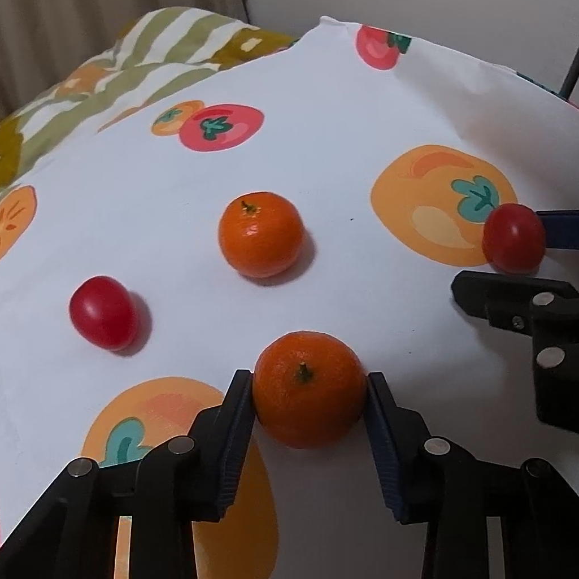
Jaw opening for the mandarin? Answer in metres.
0.035 metres
Next, the distance between the mandarin near column 309, row 389 and the white fruit-print cloth near column 358, row 539. Answer in metres.
0.061 metres
How far from the camera would you say the mandarin is? Answer in metres.
0.098 metres
